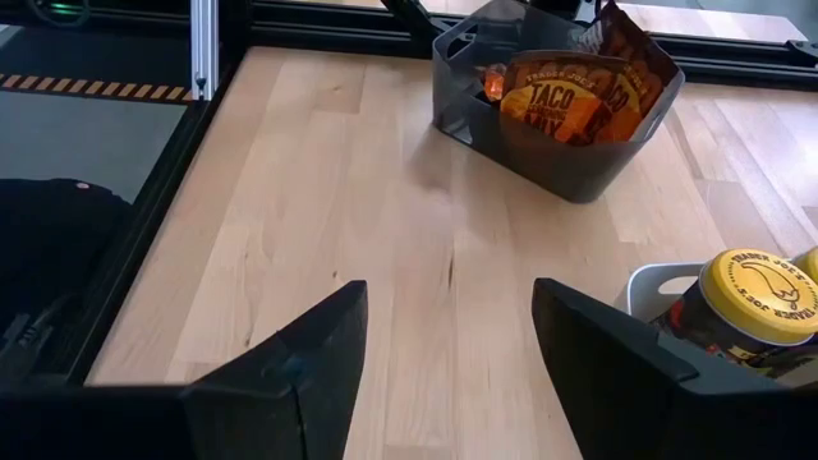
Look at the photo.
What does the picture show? A gripper's view of a wooden tabletop with a dark bin of seasoning packets and a light bin holding yellow-lidded containers.
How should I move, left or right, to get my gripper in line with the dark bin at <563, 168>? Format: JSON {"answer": "right"}
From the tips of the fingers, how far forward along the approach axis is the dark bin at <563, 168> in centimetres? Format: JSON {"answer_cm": 25.4}
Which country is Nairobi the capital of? Nairobi is the capital of Kenya.
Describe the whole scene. Two black gripper fingers reach over a light wooden tabletop with black frame rails along its edges. A dark translucent bin with taco seasoning packets sits near the far edge, and a light bin with yellow-lidded containers is on the right. Past the left edge of the table, there is a grey floor area with a black and orange striped strip.
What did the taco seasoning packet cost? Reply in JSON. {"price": null, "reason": "can't tell from the photo"}
